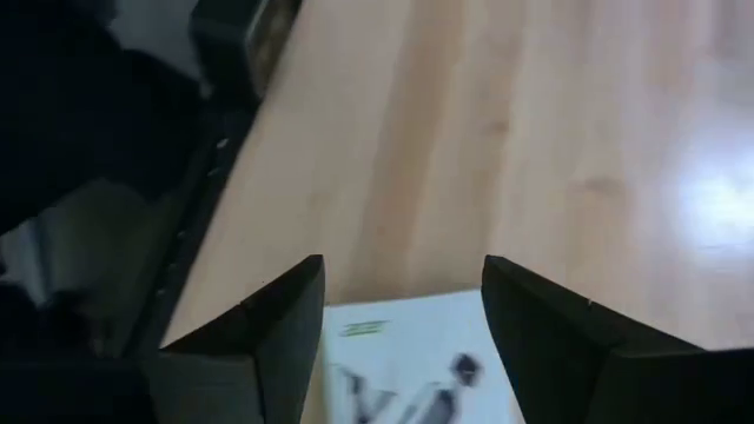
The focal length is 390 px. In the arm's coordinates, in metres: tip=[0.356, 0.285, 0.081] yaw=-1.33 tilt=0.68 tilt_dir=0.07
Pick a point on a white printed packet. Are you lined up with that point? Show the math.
White printed packet: pixel (405, 356)
Where the gripper would land if lowered straight down: (377, 299)
Gap right in the image ≈ 0.013 m
Gap up in the image ≈ -0.024 m
Image right, in the arm's axes = (cos(yaw), sin(yaw)) = (cos(-1.33), sin(-1.33)) = (0.238, -0.971)
Image up, in the arm's axes = (-sin(yaw), cos(yaw)) = (0.971, 0.238)
Move = gap right × image right + gap up × image up = 0.013 × (0.238, -0.971) + (-0.024) × (0.971, 0.238) = (-0.020, -0.018) m
New position = tip + move = (0.356, 0.285) + (-0.020, -0.018) = (0.336, 0.267) m
Distance to move = √((-0.020)² + (-0.018)²) = 0.027 m
Lined up (within 0.02 m)? 0.027 ≥ 0.02, so no
